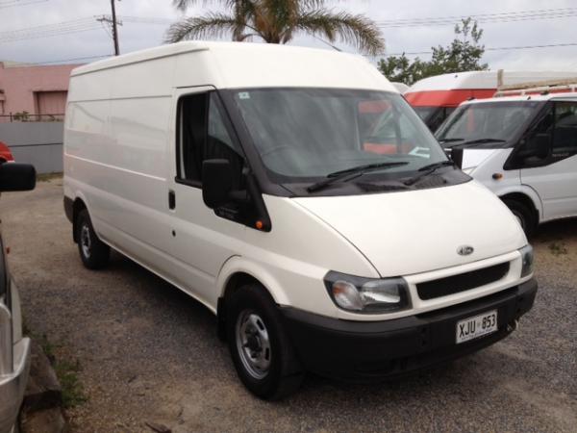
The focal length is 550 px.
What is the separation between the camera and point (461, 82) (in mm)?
11914

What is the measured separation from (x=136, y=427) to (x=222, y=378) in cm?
74

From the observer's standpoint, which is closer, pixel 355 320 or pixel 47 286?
pixel 355 320

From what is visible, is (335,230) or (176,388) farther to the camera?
(176,388)

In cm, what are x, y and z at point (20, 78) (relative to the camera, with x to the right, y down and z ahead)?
(-1679, -865, 3444)

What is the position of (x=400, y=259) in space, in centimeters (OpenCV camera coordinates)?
(61, 23, 299)

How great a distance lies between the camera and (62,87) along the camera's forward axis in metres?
34.0

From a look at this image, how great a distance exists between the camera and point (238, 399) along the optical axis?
11.7 feet

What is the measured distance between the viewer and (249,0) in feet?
43.2

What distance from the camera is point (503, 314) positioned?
3.36m

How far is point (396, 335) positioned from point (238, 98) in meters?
1.85

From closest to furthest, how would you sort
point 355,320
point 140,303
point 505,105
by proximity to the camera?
point 355,320
point 140,303
point 505,105

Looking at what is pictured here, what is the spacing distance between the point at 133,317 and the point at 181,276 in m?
0.90

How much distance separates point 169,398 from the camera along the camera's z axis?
3.59m

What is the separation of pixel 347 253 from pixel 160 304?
9.53 feet

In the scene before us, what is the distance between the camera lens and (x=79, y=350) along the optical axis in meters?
4.29

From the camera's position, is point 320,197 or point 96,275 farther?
point 96,275

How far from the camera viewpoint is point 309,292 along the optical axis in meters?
3.03

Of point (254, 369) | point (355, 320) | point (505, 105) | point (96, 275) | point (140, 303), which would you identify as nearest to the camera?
point (355, 320)

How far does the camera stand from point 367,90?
4.25 meters

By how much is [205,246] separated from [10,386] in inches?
75.4

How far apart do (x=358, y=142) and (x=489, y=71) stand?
9.67m

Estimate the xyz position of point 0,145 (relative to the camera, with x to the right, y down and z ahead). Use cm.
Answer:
(-513, -126, 979)
